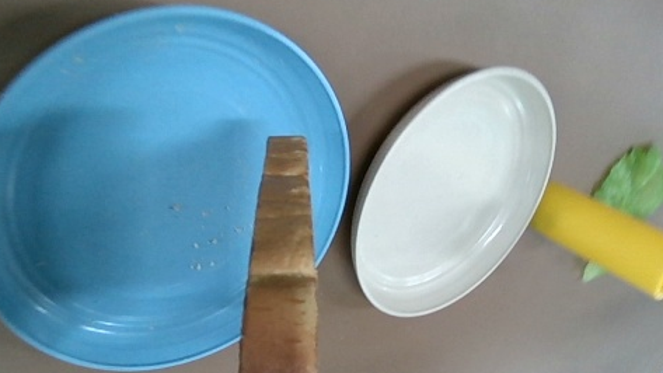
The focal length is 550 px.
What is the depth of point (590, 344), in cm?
80.5
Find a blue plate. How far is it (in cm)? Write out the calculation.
Location: (115, 164)
Edges: (8, 325), (293, 45)
Apparent size = sqrt((293 - 8)^2 + (325 - 45)^2) = 400 px
Physical size ≈ 19.2 cm
Depth = focal length * physical size / apparent size = 550 * 19.2 / 400 = 26.4 cm
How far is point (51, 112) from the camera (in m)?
0.235
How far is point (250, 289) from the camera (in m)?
0.132
